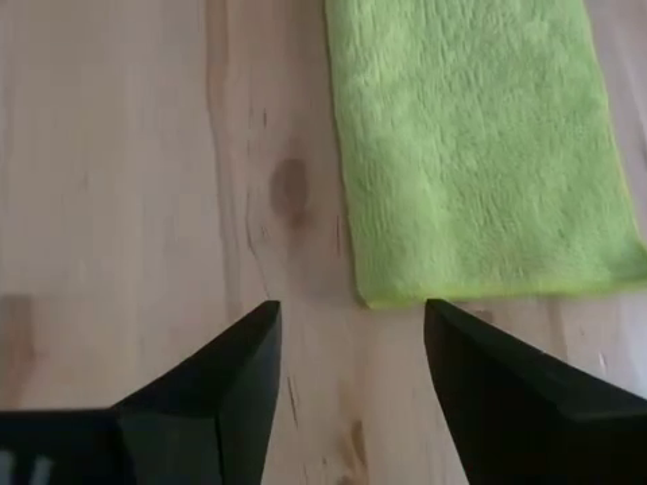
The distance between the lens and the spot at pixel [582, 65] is 23.7cm.
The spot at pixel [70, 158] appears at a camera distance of 17.4cm.
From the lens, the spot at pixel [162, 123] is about 18.6cm away.
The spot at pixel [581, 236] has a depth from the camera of 21.2cm.
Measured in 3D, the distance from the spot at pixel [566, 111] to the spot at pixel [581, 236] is 6.8cm.
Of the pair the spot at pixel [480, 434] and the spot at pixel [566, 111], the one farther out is the spot at pixel [566, 111].
